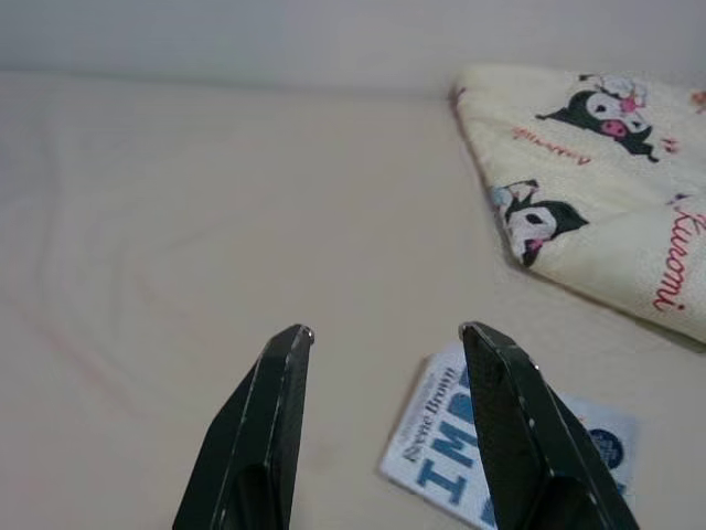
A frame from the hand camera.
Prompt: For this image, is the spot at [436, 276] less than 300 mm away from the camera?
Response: No.

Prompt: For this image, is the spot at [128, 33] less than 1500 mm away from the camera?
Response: Yes.

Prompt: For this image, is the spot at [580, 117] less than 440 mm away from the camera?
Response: No.

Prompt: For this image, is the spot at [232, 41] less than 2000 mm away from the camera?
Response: Yes.

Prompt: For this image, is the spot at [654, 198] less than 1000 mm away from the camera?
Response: Yes.

